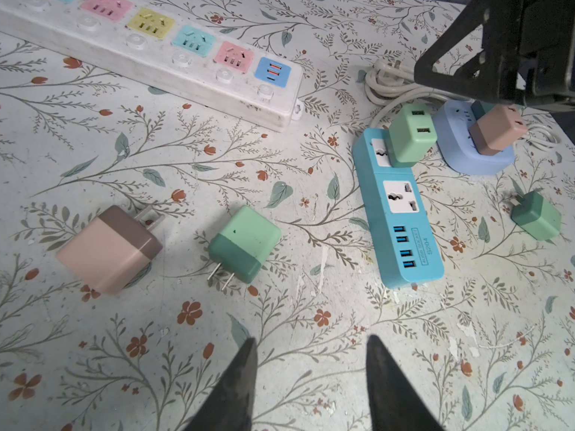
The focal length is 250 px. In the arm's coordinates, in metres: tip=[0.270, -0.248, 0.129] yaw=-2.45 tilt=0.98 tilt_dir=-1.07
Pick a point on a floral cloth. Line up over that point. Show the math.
Floral cloth: pixel (528, 343)
Where the gripper would land: (269, 351)
Gap right in the image ≈ 0.270 m
Gap up in the image ≈ 0.004 m
Image right, in the arm's axes = (cos(yaw), sin(yaw)) = (cos(-2.45), sin(-2.45)) = (-0.770, -0.638)
Image up, in the arm's axes = (-sin(yaw), cos(yaw)) = (0.638, -0.770)
Move = gap right × image right + gap up × image up = 0.270 × (-0.770, -0.638) + 0.004 × (0.638, -0.770) = (-0.205, -0.175) m
Goal = tip + move = (0.270, -0.248) + (-0.205, -0.175) = (0.065, -0.423) m
Length of the move = √((-0.205)² + (-0.175)²) = 0.270 m
Lined up already (within 0.02 m)? 0.270 ≥ 0.02, so no
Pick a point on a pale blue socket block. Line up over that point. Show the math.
Pale blue socket block: pixel (454, 118)
Where the gripper would land: (269, 351)
Gap right in the image ≈ 0.222 m
Gap up in the image ≈ 0.252 m
Image right, in the arm's axes = (cos(yaw), sin(yaw)) = (cos(-2.45), sin(-2.45)) = (-0.770, -0.638)
Image up, in the arm's axes = (-sin(yaw), cos(yaw)) = (0.638, -0.770)
Move = gap right × image right + gap up × image up = 0.222 × (-0.770, -0.638) + 0.252 × (0.638, -0.770) = (-0.010, -0.336) m
Goal = tip + move = (0.270, -0.248) + (-0.010, -0.336) = (0.260, -0.584) m
Length of the move = √((-0.010)² + (-0.336)²) = 0.336 m
Lined up already (within 0.02 m)? 0.336 ≥ 0.02, so no
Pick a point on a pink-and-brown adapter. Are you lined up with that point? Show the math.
Pink-and-brown adapter: pixel (106, 254)
Where the gripper would land: (269, 351)
Gap right in the image ≈ -0.115 m
Gap up in the image ≈ 0.055 m
Image right, in the arm's axes = (cos(yaw), sin(yaw)) = (cos(-2.45), sin(-2.45)) = (-0.770, -0.638)
Image up, in the arm's axes = (-sin(yaw), cos(yaw)) = (0.638, -0.770)
Move = gap right × image right + gap up × image up = -0.115 × (-0.770, -0.638) + 0.055 × (0.638, -0.770) = (0.124, 0.031) m
Goal = tip + move = (0.270, -0.248) + (0.124, 0.031) = (0.394, -0.217) m
Length of the move = √(0.124² + 0.031²) = 0.128 m
Lined up (within 0.02 m)? 0.128 ≥ 0.02, so no
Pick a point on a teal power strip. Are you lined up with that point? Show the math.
Teal power strip: pixel (409, 259)
Where the gripper would land: (269, 351)
Gap right in the image ≈ 0.119 m
Gap up in the image ≈ 0.068 m
Image right, in the arm's axes = (cos(yaw), sin(yaw)) = (cos(-2.45), sin(-2.45)) = (-0.770, -0.638)
Image up, in the arm's axes = (-sin(yaw), cos(yaw)) = (0.638, -0.770)
Move = gap right × image right + gap up × image up = 0.119 × (-0.770, -0.638) + 0.068 × (0.638, -0.770) = (-0.048, -0.128) m
Goal = tip + move = (0.270, -0.248) + (-0.048, -0.128) = (0.222, -0.376) m
Length of the move = √((-0.048)² + (-0.128)²) = 0.137 m
Lined up (within 0.02 m)? 0.137 ≥ 0.02, so no
